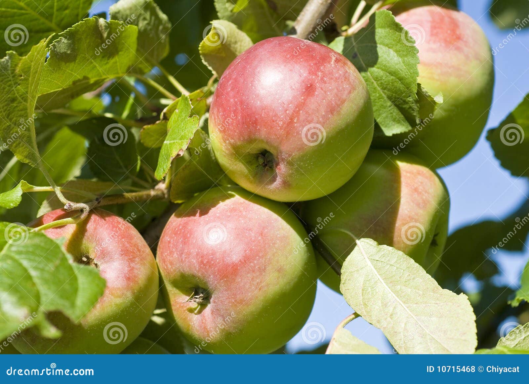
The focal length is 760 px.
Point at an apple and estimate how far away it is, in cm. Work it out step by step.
Position in the image: (237, 272)
Endpoints: (199, 194), (274, 350)
Size in the image = √((274 − 199)² + (350 − 194)²) = 173 px
True size ≈ 7.9 cm
Distance = focal length × true size ÷ size in the image = 760 × 7.9 ÷ 173 = 34.7 cm
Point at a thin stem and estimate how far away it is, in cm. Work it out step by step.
Position in the image: (132, 197)
Endpoints: (93, 202), (166, 192)
Size in the image = √((166 − 93)² + (202 − 192)²) = 74 px
True size ≈ 3.5 cm
Distance = focal length × true size ÷ size in the image = 760 × 3.5 ÷ 74 = 35.9 cm
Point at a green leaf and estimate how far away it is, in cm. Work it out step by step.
Position in the image: (407, 302)
Endpoints: (346, 259), (473, 349)
Size in the image = √((473 − 346)² + (349 − 259)²) = 156 px
True size ≈ 6.7 cm
Distance = focal length × true size ÷ size in the image = 760 × 6.7 ÷ 156 = 32.6 cm
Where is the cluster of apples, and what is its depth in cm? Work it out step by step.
Position in the image: (276, 164)
Endpoints: (20, 349), (487, 50)
Size in the image = √((487 − 20)² + (349 − 50)²) = 555 px
True size ≈ 25.3 cm
Distance = focal length × true size ÷ size in the image = 760 × 25.3 ÷ 555 = 34.6 cm
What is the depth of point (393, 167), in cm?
37.4
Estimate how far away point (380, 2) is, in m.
0.411
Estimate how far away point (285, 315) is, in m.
0.349
